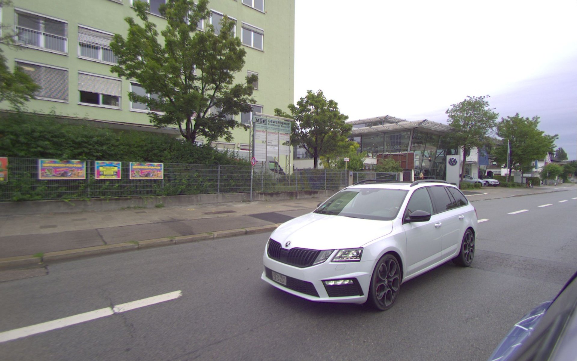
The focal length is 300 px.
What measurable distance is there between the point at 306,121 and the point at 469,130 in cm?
2593

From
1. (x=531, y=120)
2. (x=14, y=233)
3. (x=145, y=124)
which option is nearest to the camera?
(x=14, y=233)

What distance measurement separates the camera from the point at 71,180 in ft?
32.8

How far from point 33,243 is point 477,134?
39.3 m

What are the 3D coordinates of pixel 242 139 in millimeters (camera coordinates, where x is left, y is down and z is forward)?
(3559, -3048, 25125)

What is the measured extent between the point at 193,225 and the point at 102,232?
2217 mm

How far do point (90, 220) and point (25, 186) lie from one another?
245 centimetres

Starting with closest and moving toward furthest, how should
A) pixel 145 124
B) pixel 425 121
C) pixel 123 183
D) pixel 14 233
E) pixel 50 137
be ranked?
pixel 14 233
pixel 50 137
pixel 123 183
pixel 145 124
pixel 425 121

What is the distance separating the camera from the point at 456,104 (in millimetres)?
35037

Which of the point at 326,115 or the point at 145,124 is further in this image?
the point at 145,124

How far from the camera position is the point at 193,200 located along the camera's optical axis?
41.7ft

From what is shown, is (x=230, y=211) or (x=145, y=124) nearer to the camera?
(x=230, y=211)

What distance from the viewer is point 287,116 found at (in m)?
19.3

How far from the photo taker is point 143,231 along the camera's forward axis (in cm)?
760

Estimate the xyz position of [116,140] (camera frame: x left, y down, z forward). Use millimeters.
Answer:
(6321, -1326, 11214)

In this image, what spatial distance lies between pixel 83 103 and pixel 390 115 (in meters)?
42.0

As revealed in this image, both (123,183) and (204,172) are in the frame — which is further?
(204,172)

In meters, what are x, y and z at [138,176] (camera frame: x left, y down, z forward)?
(5.54, -0.03, 11.26)

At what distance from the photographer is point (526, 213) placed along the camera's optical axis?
12924 millimetres

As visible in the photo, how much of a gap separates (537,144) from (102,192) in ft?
183

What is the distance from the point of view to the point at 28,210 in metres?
9.12

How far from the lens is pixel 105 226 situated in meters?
7.94

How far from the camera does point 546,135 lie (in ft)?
144
